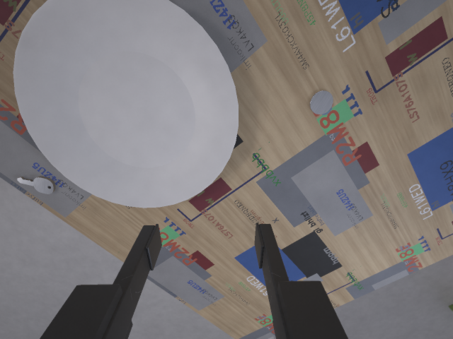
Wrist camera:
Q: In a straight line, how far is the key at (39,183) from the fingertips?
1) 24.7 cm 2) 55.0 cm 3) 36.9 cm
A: 1
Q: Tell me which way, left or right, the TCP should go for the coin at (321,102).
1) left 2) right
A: 2
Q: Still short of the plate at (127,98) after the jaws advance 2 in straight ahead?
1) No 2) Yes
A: 2
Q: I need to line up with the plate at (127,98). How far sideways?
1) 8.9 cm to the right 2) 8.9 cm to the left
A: 2
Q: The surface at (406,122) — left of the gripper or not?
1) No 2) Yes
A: 1
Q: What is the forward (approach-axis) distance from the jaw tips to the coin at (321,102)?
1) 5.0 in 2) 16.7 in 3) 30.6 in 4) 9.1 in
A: 1
